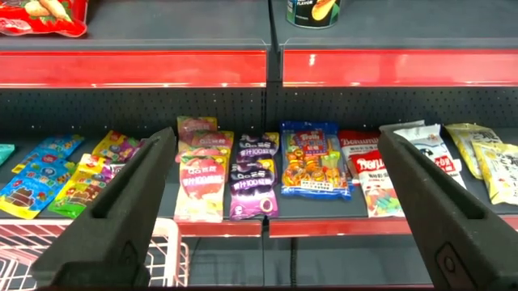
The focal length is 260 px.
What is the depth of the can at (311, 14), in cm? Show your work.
True size ≈ 6.1 cm
Endpoints: (287, 14), (338, 14)
Size in the image = 338 - 287 = 51 px
Depth = focal length · true size / size in the image = 260 · 6.1 / 51 = 31.1 cm
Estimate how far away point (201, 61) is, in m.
0.28
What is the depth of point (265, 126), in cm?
76.9
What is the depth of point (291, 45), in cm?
27.7
